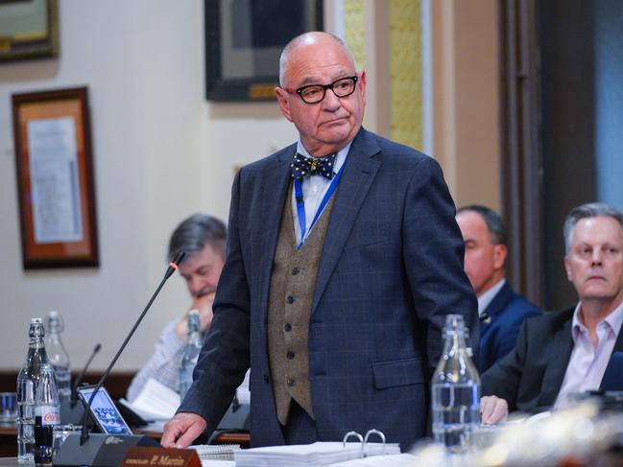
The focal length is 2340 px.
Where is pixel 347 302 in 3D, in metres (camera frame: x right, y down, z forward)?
(0.08, 0.16, 5.27)

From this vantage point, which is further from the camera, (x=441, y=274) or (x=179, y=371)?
(x=179, y=371)

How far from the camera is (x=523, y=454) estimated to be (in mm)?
3544

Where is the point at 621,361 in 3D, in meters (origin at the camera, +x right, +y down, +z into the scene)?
(0.89, 0.37, 6.68)

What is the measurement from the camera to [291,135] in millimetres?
11734

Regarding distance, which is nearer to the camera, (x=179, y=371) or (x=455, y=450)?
(x=455, y=450)

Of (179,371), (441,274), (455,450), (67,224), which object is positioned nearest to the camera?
(455,450)

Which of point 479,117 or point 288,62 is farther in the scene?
point 479,117

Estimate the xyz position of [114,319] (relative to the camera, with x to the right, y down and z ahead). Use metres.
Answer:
(-1.02, 0.45, 12.08)

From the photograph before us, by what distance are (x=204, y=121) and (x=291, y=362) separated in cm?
699

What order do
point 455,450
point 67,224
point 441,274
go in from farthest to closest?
point 67,224 > point 441,274 > point 455,450

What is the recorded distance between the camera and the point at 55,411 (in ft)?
18.5

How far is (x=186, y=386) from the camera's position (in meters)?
8.84

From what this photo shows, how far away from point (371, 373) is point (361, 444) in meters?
0.70

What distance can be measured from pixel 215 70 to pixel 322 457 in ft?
25.6

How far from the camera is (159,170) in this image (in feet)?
39.4

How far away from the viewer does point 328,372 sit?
5.26 meters

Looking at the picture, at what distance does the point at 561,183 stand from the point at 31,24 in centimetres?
332

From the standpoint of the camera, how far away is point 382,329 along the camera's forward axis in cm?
525

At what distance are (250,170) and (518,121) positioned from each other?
15.6 ft

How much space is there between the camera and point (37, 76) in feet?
40.6

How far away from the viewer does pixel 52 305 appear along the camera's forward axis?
12435 mm

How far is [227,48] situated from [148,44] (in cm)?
41
